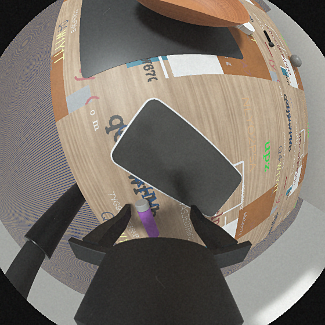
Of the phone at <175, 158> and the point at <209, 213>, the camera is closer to the phone at <175, 158>.
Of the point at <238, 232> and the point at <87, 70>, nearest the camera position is the point at <87, 70>.
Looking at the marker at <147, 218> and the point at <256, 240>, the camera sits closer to the marker at <147, 218>.
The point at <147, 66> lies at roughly ten centimetres from the camera.
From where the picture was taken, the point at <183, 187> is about thirteen centimetres away.
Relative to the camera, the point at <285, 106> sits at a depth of thirteen centimetres.
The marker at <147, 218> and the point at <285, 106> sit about thirty-three centimetres from each other.
